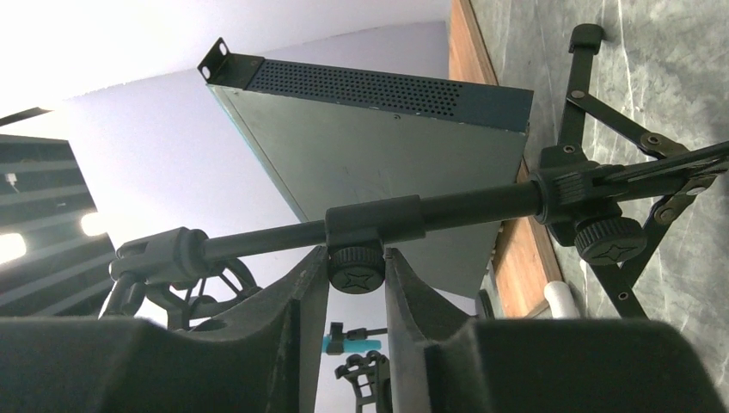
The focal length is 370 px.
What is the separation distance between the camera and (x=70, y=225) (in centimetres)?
241.8

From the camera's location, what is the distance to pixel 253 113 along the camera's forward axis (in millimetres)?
363

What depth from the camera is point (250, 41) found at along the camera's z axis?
0.726 meters

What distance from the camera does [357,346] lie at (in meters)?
0.731

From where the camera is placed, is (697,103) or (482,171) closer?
(697,103)

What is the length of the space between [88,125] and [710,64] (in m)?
1.050

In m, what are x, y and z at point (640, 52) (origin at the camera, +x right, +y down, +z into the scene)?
(0.132, -0.075, 0.181)

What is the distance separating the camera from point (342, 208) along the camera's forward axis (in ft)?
0.512

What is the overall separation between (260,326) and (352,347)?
712mm

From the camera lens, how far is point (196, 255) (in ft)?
0.530

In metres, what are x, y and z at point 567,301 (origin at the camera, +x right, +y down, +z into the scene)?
(0.156, 0.077, 0.295)

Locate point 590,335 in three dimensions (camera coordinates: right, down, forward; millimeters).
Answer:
(19, 12, 33)

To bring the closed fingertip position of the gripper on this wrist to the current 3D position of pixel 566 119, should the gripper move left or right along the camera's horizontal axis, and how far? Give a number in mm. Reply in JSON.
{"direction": "right", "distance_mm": 98}

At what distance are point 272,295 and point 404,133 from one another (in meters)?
0.242

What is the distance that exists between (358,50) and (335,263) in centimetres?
71.7

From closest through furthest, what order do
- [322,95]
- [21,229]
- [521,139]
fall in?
[521,139] → [322,95] → [21,229]

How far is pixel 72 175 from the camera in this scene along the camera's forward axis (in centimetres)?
247.6

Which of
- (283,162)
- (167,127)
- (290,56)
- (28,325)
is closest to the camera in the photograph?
(28,325)

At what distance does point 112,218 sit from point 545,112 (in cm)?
97.0

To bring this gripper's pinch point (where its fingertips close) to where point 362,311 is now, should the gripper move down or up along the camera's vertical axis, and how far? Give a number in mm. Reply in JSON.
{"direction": "down", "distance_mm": 240}

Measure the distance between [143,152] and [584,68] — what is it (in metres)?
0.911

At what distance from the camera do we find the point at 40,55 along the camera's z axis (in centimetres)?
68.4

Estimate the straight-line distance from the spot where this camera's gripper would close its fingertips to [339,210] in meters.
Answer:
0.019

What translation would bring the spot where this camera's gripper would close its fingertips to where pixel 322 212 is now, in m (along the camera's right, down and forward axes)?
(-0.064, -0.008, 0.386)

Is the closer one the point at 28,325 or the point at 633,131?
the point at 28,325

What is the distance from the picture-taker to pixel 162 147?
842 mm

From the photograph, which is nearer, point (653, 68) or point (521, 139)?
point (653, 68)
